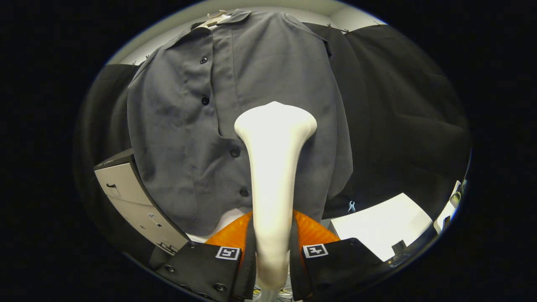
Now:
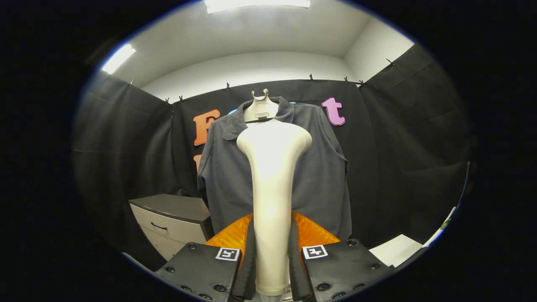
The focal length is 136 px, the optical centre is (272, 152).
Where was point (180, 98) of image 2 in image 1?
[147, 57]
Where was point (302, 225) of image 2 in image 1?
on the gripper
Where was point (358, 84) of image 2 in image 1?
[343, 32]
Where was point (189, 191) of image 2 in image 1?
hidden
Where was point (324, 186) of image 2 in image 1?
[289, 64]
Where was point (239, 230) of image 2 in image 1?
on the gripper
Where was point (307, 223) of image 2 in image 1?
on the gripper
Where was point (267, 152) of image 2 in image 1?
moved
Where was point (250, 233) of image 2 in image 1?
on the gripper
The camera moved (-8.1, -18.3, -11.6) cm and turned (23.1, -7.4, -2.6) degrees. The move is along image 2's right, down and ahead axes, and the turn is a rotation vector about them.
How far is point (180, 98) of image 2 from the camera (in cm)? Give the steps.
In image 1: (147, 57)
Lens distortion: too large to triangulate
Estimated depth ≈ 106.5 cm
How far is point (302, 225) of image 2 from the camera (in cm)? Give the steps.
In image 1: it moves with the camera, so can't triangulate
Estimated depth ≈ 10.0 cm
